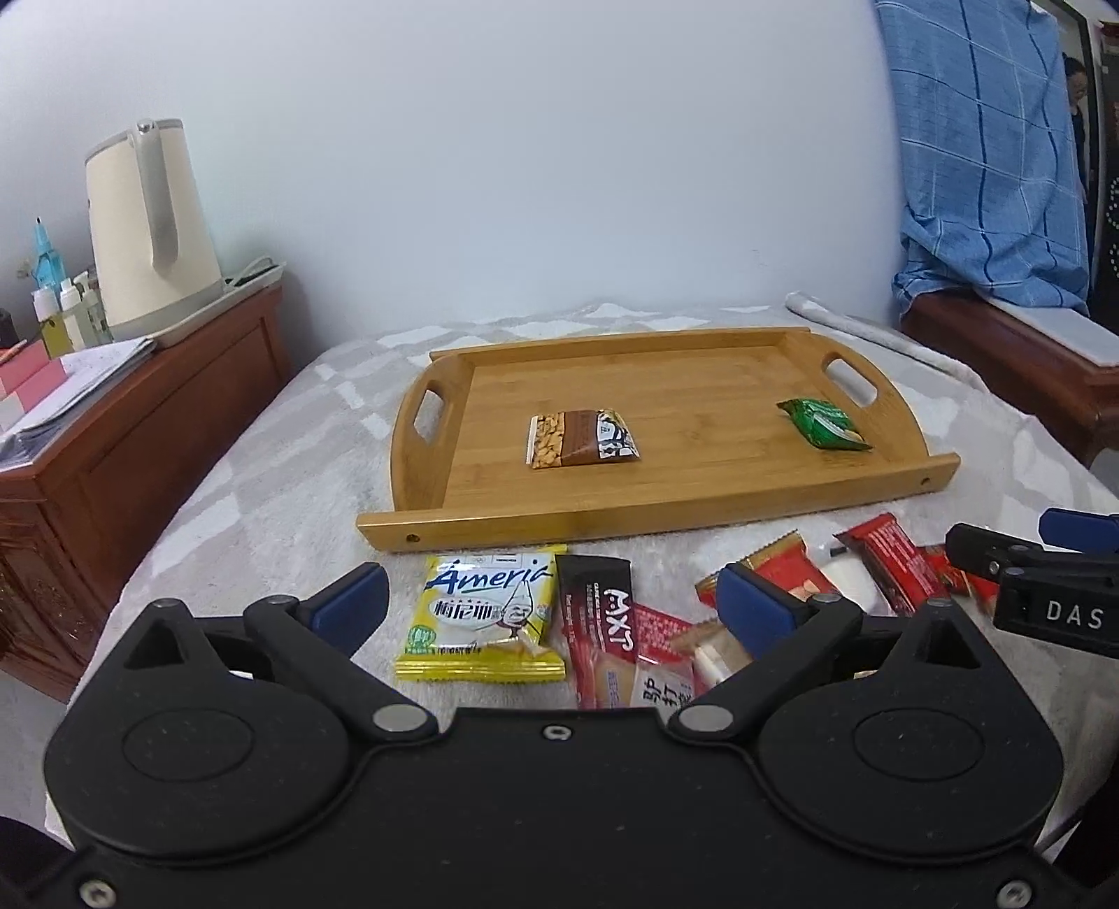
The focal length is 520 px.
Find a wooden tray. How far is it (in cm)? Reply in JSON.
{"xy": [724, 456], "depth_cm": 33.1}
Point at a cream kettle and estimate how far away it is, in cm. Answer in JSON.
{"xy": [153, 250], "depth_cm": 38.5}
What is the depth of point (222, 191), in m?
0.614
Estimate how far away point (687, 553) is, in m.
0.273
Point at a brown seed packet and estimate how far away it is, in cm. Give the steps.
Position in the image: (573, 437)
Opposite edges: (527, 441), (629, 433)
Size in pixels = √((629 − 527)² + (441 − 433)²) = 102 px
Actual size ≈ 6.9 cm
Depth = focal length × actual size ÷ size in pixels = 520 × 6.9 ÷ 102 = 35.2 cm
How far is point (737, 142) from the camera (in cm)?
60.9
